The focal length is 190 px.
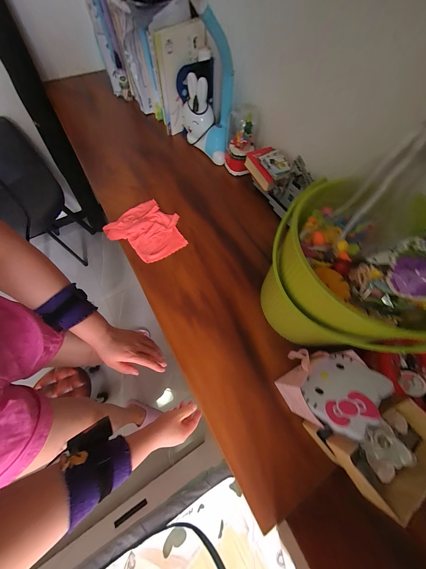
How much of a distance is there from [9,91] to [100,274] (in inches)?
39.76

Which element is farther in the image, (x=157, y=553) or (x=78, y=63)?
(x=78, y=63)

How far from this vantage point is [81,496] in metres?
0.268

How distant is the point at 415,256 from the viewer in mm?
246

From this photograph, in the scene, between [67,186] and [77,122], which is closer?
[77,122]

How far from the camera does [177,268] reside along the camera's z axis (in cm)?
52.2

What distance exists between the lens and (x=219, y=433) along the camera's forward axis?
1.204ft

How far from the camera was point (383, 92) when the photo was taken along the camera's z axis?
53.9 cm

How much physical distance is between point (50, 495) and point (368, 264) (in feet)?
1.788

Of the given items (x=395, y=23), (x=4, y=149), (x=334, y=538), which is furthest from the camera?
(x=4, y=149)

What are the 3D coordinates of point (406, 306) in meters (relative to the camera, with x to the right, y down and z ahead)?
(0.249, 0.028, 0.241)

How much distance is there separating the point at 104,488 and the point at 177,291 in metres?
0.367

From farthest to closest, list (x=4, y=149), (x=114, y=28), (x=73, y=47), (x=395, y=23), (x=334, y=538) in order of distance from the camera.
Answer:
(x=4, y=149)
(x=73, y=47)
(x=114, y=28)
(x=395, y=23)
(x=334, y=538)

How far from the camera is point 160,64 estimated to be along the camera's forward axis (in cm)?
64.2

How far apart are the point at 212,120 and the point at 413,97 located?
610 mm

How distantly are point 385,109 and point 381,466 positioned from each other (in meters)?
0.923

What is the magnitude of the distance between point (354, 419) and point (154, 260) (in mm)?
514

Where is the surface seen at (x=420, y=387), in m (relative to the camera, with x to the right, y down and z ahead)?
(0.373, 0.184, 0.336)

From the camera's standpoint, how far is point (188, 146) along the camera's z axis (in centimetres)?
75.7

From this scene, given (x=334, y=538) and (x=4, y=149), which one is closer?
(x=334, y=538)

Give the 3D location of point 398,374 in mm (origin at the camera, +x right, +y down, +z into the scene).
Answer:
(347, 168, 349)

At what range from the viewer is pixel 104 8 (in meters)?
0.665

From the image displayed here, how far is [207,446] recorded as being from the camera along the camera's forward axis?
949mm
